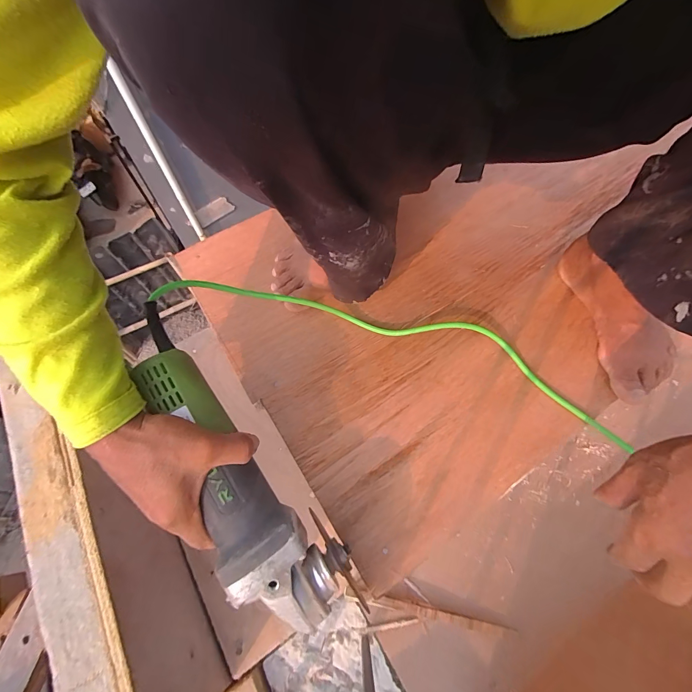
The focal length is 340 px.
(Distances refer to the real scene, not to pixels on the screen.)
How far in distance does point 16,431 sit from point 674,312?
69.2 centimetres

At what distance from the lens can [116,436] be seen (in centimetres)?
23.6

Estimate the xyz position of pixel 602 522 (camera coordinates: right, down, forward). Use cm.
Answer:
(37.2, 25.6, 49.1)

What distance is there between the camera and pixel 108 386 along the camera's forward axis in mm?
242

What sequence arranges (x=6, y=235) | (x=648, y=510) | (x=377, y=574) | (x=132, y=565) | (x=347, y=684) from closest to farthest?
(x=6, y=235) → (x=648, y=510) → (x=377, y=574) → (x=132, y=565) → (x=347, y=684)

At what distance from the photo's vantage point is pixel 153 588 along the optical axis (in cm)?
38.6

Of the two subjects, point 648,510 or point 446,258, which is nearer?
point 648,510

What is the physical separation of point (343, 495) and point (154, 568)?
0.854 ft

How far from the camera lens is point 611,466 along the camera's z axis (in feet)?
1.745

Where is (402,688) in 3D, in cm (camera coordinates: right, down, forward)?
(7.3, 43.9, 43.3)

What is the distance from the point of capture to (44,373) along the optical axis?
0.733ft

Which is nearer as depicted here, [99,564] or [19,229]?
[19,229]

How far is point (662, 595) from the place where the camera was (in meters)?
0.249

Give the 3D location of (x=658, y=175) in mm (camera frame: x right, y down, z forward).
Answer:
(285, -156, 308)

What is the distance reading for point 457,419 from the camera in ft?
1.263

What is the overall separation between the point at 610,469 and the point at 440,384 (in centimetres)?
35.5

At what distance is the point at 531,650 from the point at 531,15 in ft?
2.044

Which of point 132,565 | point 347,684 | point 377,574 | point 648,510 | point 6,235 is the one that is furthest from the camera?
point 347,684

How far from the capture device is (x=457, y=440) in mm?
373

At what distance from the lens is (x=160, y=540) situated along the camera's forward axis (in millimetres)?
438

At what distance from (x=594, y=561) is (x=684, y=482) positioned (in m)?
0.347

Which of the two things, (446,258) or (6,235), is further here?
(446,258)

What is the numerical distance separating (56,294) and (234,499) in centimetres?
19.5
